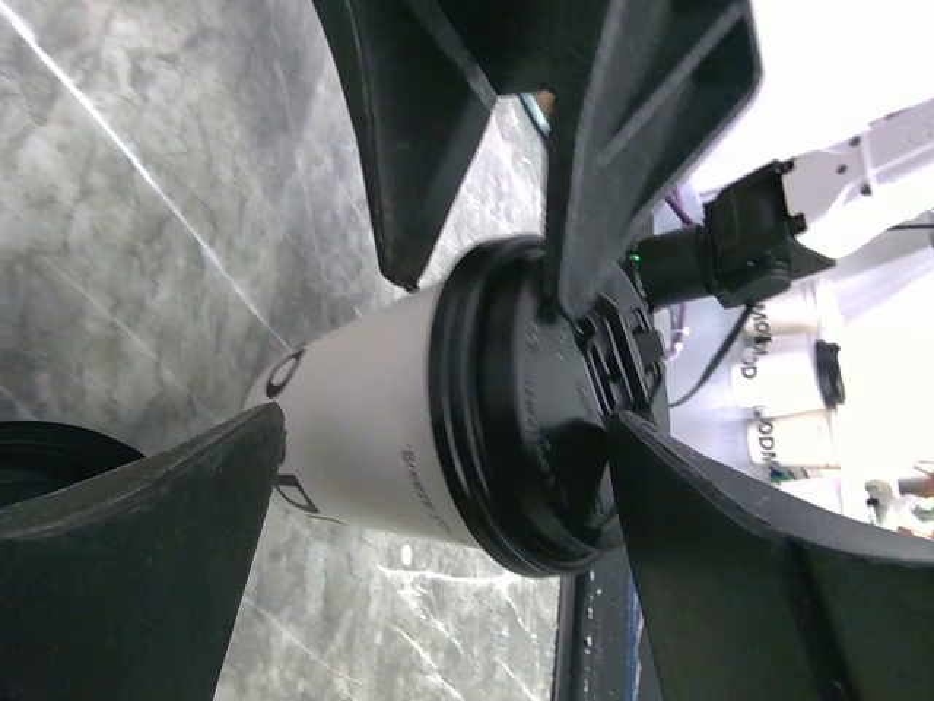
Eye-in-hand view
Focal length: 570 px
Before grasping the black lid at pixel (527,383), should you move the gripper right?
yes
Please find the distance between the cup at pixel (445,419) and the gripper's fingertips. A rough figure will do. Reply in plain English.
Looks like 1 inch.
